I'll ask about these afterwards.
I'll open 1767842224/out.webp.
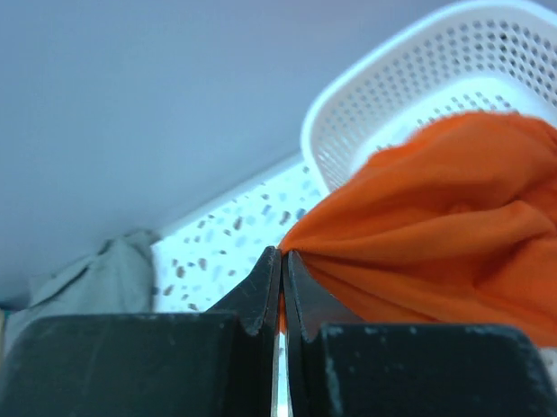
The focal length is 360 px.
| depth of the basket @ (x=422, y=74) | 38 cm. |
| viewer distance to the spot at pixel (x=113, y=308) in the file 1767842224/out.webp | 52 cm. |
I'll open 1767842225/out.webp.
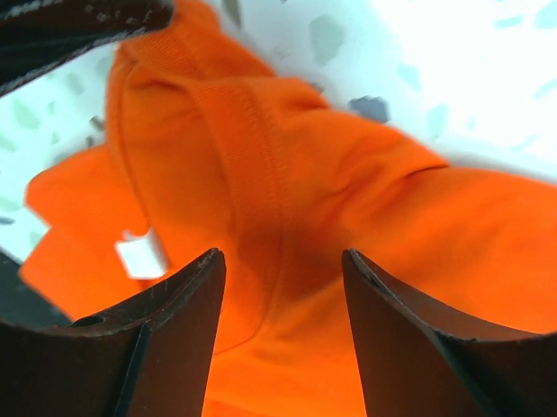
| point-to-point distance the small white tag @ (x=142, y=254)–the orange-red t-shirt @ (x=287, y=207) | 7 cm. |
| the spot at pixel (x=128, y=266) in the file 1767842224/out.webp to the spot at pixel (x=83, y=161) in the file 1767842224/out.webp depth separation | 8 cm. |
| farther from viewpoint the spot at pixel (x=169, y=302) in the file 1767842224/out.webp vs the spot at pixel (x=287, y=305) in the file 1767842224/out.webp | The spot at pixel (x=169, y=302) in the file 1767842224/out.webp. |
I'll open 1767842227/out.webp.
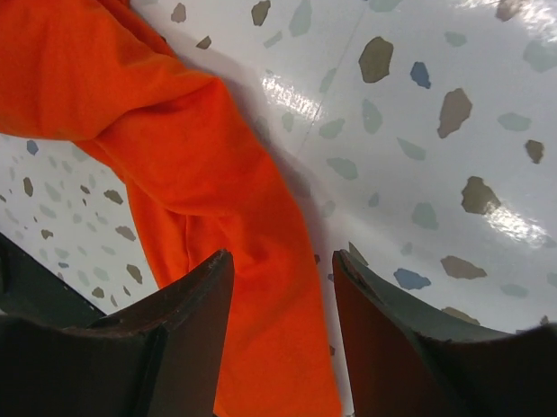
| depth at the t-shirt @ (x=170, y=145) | 18 cm. |
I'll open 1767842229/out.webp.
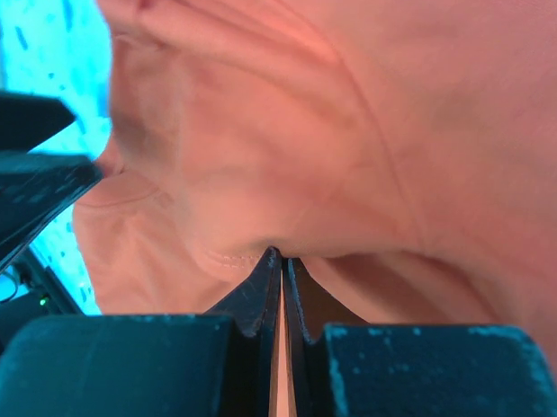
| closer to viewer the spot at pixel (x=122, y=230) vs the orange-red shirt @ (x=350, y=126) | The orange-red shirt @ (x=350, y=126). |
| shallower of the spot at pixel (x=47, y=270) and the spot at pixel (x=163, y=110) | The spot at pixel (x=163, y=110). |
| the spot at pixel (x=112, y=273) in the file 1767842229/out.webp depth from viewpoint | 28 cm. |
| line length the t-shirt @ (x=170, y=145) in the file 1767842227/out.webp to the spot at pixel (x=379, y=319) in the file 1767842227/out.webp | 14 cm. |
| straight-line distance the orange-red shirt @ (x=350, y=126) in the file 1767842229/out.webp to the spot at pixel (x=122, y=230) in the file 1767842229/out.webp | 20 cm. |
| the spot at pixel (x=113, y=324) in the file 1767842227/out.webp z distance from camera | 7 cm. |
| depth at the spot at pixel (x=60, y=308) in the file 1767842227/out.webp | 37 cm. |
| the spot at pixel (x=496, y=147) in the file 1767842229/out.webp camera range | 10 cm. |
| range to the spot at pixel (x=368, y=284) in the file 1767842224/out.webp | 16 cm. |
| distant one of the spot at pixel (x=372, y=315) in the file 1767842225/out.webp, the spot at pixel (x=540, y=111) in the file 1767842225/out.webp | The spot at pixel (x=540, y=111) in the file 1767842225/out.webp. |
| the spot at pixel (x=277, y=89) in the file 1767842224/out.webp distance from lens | 42 cm. |
